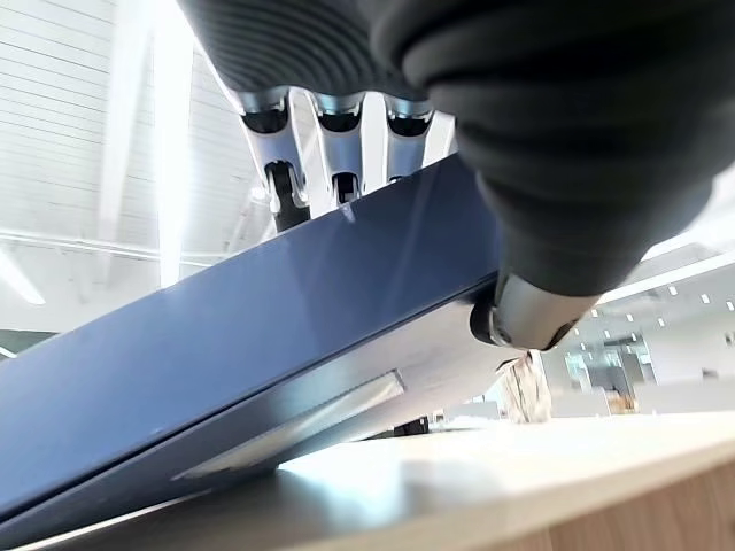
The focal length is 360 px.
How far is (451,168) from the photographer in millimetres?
117

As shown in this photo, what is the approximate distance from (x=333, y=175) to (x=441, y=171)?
62 millimetres

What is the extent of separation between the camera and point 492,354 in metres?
0.216

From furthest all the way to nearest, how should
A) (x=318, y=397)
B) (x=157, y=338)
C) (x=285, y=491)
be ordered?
(x=285, y=491) → (x=318, y=397) → (x=157, y=338)

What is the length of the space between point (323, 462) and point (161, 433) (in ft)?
0.720

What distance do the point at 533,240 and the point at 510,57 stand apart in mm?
33

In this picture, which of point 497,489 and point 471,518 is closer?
point 471,518

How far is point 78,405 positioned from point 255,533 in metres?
0.063

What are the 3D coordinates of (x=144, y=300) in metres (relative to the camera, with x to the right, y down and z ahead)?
(-0.071, 0.002, 0.111)

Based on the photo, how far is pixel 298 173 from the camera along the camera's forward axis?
0.496 ft

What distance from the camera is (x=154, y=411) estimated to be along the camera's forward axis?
0.324ft

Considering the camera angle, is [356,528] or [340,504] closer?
[356,528]

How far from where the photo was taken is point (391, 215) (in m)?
0.113

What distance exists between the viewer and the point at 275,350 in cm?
10.1

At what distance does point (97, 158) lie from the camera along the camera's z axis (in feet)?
6.390

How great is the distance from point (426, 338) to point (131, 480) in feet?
0.347

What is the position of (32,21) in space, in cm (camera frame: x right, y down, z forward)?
(-129.9, -103.3, 133.0)

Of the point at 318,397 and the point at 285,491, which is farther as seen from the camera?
the point at 285,491

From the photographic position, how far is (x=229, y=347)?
0.101m

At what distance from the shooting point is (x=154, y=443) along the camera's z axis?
98 millimetres

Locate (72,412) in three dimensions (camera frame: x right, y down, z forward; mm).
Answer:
(-85, 34, 102)

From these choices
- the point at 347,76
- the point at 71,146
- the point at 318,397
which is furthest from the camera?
the point at 71,146

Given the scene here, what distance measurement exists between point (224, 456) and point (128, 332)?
6.5 centimetres
